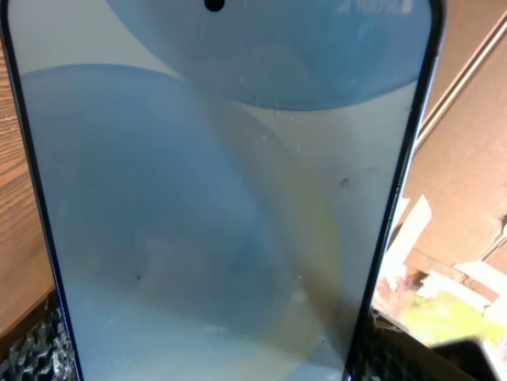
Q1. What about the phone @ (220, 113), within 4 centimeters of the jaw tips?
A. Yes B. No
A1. B

